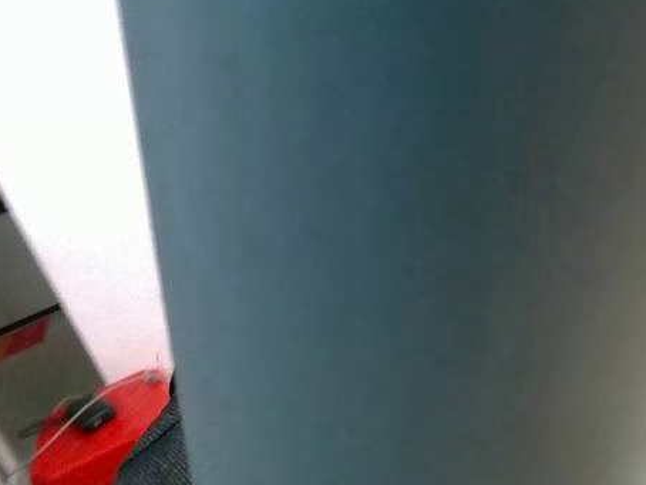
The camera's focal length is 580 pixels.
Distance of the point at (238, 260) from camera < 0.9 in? no
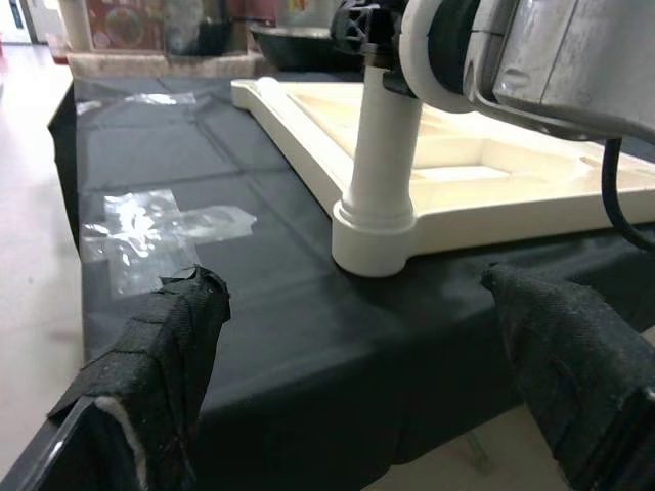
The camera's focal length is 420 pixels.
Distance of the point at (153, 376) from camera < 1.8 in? no
